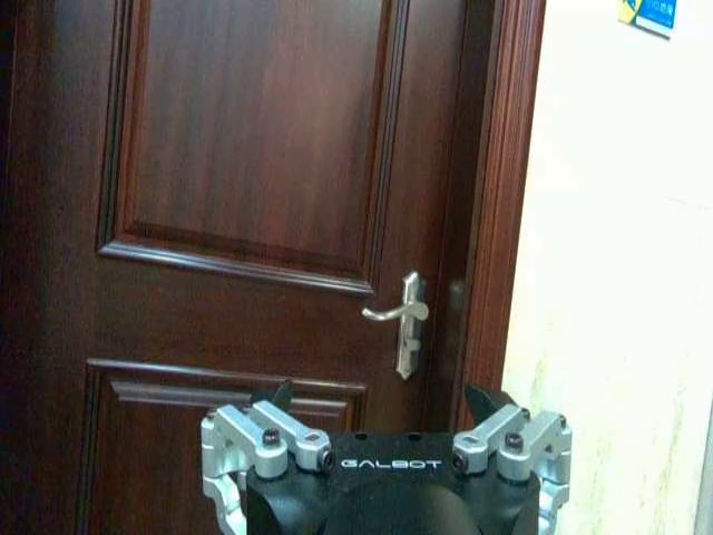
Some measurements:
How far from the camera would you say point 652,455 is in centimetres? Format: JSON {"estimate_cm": 68.3}
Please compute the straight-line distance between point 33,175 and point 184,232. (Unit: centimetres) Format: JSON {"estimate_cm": 20.7}
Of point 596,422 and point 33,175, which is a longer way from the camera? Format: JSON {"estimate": "point 596,422"}
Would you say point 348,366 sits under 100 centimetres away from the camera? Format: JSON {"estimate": true}
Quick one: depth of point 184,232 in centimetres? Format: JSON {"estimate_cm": 56.7}
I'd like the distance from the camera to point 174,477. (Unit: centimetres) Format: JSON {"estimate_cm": 58.2}
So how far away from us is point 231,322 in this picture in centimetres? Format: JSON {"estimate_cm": 58.9}
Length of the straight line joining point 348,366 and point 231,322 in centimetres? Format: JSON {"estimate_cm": 20.5}
